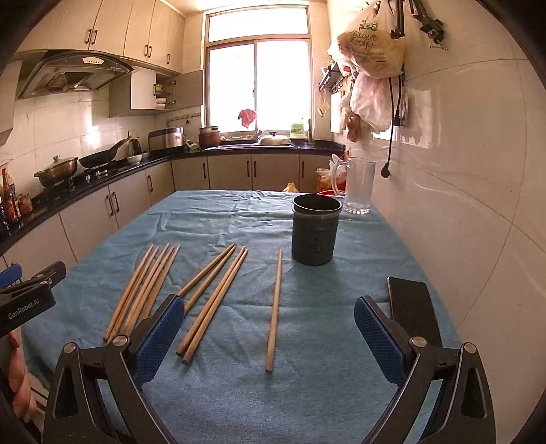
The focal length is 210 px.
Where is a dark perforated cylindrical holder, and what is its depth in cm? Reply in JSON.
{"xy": [315, 211], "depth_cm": 29.8}
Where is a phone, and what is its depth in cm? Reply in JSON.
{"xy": [412, 309], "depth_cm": 22.7}
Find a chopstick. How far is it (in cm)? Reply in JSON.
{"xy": [270, 355], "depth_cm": 19.3}
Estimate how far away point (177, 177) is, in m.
1.666
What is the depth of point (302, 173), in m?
1.538
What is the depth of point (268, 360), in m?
0.188
